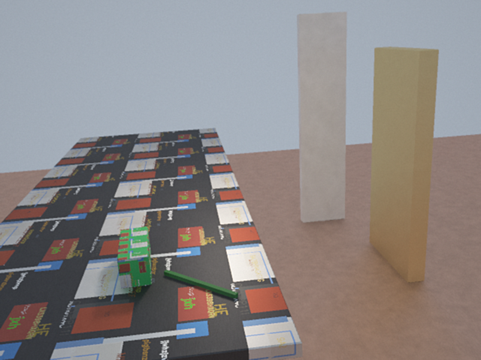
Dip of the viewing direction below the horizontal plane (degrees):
17
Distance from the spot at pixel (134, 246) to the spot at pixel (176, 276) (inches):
4
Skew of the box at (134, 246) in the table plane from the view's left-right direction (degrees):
79
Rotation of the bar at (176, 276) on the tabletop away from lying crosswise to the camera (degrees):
36
